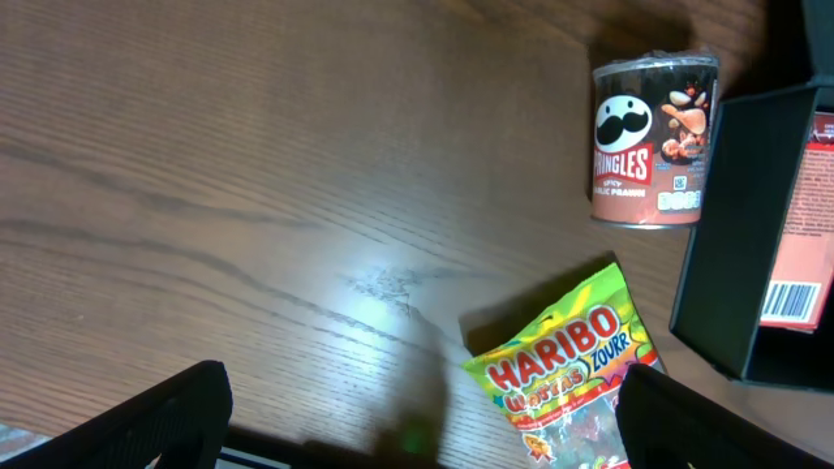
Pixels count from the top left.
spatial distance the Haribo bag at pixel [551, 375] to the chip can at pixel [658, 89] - 8.4 inches
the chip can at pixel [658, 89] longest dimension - 4.0 inches
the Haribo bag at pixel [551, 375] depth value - 12.8 inches
